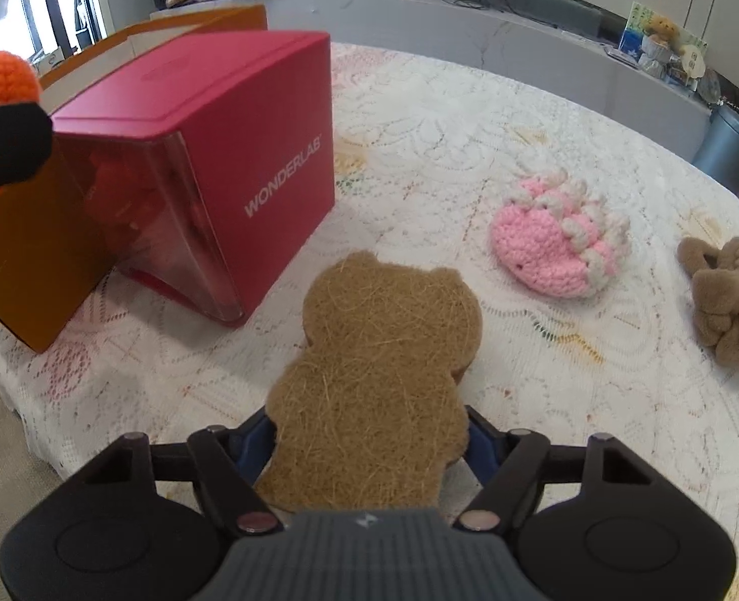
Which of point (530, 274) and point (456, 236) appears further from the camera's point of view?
point (456, 236)

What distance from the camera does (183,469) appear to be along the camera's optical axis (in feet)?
0.24

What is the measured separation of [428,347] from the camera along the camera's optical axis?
0.13 m

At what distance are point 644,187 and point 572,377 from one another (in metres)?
0.26

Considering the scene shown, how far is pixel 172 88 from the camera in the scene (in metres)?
0.12

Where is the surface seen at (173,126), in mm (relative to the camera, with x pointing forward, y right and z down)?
(105, -65, -59)

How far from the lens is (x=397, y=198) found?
0.850 ft

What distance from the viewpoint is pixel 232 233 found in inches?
6.22

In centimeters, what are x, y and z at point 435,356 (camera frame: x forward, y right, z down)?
(12.4, 2.2, 1.9)

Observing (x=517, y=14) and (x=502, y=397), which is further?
(x=517, y=14)

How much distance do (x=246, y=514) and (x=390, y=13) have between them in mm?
1835

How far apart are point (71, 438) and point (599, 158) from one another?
485 millimetres

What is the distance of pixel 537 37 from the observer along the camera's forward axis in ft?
3.76

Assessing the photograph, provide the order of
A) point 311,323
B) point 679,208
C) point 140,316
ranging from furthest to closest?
point 679,208
point 140,316
point 311,323

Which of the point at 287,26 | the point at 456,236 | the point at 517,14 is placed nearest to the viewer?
the point at 456,236

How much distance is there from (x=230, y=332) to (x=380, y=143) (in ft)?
0.67

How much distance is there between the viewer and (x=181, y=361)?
184 millimetres

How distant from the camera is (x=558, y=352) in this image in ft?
0.61

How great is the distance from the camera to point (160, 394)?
17.2 centimetres

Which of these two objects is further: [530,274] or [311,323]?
[530,274]

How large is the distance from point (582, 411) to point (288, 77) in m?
0.21

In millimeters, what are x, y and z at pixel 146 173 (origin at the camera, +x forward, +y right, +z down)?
(119, -83, -49)

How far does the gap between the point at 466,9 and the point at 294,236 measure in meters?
1.60
